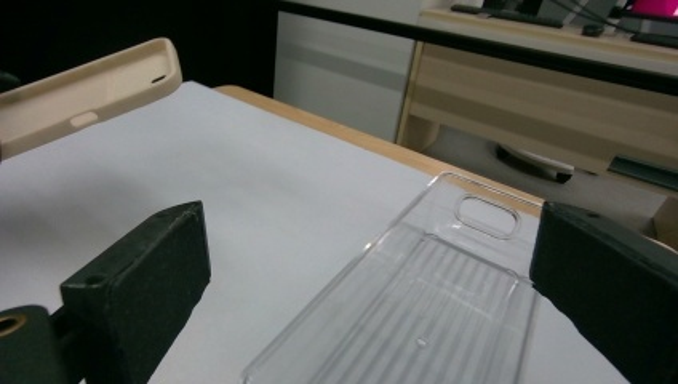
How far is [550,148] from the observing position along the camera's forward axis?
131.3cm

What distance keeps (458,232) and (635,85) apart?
856 mm

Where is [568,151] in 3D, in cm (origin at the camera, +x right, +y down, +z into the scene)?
(85.7, -15.0, 128.3)

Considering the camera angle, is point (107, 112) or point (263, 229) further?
point (263, 229)

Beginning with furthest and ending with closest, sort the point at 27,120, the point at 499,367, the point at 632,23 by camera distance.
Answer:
the point at 632,23, the point at 27,120, the point at 499,367

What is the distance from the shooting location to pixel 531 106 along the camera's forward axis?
1287 millimetres

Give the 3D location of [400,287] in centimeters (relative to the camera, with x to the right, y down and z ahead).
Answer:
(5.2, 8.0, 29.0)

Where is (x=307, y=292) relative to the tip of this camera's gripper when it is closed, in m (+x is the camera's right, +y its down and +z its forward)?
(-0.033, 0.073, 0.164)

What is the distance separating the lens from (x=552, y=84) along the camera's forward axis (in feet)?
3.988

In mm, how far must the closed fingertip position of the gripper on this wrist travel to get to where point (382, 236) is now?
123

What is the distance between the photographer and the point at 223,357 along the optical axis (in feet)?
0.727

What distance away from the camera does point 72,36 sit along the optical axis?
102.3 centimetres

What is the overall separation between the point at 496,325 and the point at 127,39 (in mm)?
1390

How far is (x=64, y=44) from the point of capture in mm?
1009

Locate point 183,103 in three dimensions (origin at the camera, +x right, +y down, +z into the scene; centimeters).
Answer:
(-26.3, -15.0, 58.7)

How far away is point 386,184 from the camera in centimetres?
43.4

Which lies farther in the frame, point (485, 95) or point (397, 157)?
point (485, 95)

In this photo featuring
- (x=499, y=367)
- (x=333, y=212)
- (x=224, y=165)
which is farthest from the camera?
(x=224, y=165)

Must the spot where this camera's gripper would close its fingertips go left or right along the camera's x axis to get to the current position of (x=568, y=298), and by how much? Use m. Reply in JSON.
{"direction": "right", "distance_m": 0.046}

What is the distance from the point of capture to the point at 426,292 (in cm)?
28.9

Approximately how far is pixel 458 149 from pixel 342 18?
1189mm

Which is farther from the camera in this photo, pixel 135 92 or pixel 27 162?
pixel 27 162

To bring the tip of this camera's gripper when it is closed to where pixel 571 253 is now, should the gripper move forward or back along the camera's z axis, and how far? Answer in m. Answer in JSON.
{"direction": "back", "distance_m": 0.031}

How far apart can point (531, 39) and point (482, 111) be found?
308 millimetres

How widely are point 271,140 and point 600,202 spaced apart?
6.243ft

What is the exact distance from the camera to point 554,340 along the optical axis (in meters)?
0.261

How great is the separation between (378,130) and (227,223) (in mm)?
1432
